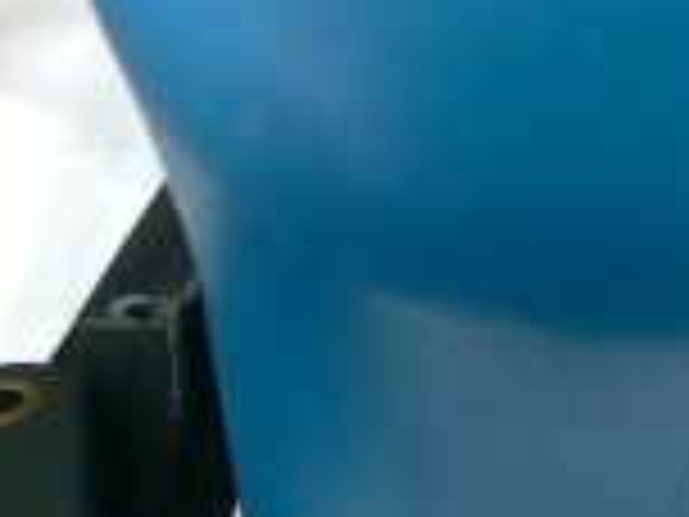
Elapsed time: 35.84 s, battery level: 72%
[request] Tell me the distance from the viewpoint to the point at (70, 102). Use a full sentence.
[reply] The camera's distance to the point at (70, 102) comes out to 30.8 cm.
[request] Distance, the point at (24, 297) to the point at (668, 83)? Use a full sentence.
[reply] The actual distance between the point at (24, 297) and the point at (668, 83) is close to 24.5 cm.
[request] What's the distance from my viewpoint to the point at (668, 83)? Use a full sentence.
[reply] The camera's distance to the point at (668, 83) comes out to 3.8 cm.
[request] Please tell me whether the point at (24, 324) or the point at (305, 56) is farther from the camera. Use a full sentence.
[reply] Between the point at (24, 324) and the point at (305, 56), the one lying at greater depth is the point at (24, 324).
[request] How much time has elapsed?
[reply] 35.84 s
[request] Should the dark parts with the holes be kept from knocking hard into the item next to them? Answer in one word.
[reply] Yes
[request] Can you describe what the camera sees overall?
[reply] A smooth blue surface fills most of the view, very close to the camera and a bit blurry. At the lower left there are dark parts with round holes, and behind them is a bright white background.
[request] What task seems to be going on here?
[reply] The gripper seems to be reaching for or handling a smooth blue object, though the view is too close to be sure.
